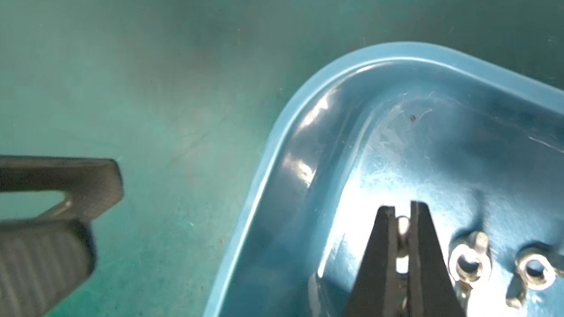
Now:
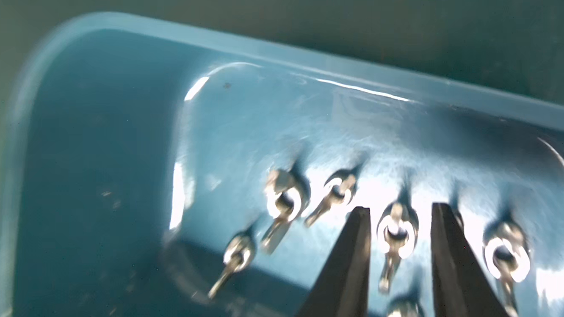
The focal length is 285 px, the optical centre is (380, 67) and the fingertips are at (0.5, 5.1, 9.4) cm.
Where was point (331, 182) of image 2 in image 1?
[530, 258]
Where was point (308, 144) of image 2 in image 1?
[501, 205]
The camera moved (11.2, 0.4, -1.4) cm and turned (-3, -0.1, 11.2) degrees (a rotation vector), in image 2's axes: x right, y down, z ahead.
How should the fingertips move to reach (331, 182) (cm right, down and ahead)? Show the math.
Match in image 1: (530, 258)
Lens distortion: small
Without the rotation = (530, 258) rotated by (3, 0.1, -11.2) degrees = (558, 206)
Shift in x = 558 - 331 = 227 px
Pixels from centre = 558 - 380 = 178 px
Depth = (focal length * move right - pixels from centre * move ahead) / shift = (285 * 11.2 - 178 * (-1.4)) / 227 = (3192 - (-249.2)) / 227 = 3441.2 / 227 = 15.2 cm
Right of the camera ~ -2.6 cm
Down from the camera ~ 5.7 cm
Offset = (right, down, depth) - fingertips = (-2.6, 5.7, 15.2) - (0.5, 5.1, 9.4) = (-3.1, 0.6, 5.8) cm
Would the fingertips close on that exact spot? no
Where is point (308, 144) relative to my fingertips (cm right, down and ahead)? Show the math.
Match in image 1: (501, 205)
Lens distortion: small
Without the rotation = (501, 205) rotated by (3, 0.1, -11.2) degrees = (522, 162)
Shift in x = 522 - 308 = 214 px
Pixels from centre = 522 - 380 = 142 px
Depth = (focal length * move right - pixels from centre * move ahead) / shift = (285 * 11.2 - 142 * (-1.4)) / 214 = (3192 - (-198.8)) / 214 = 3390.8 / 214 = 15.8 cm
Right of the camera ~ -4.0 cm
Down from the camera ~ 4.0 cm
Offset = (right, down, depth) - fingertips = (-4.0, 4.0, 15.8) - (0.5, 5.1, 9.4) = (-4.5, -1.1, 6.4) cm
Would the fingertips close on that exact spot? no
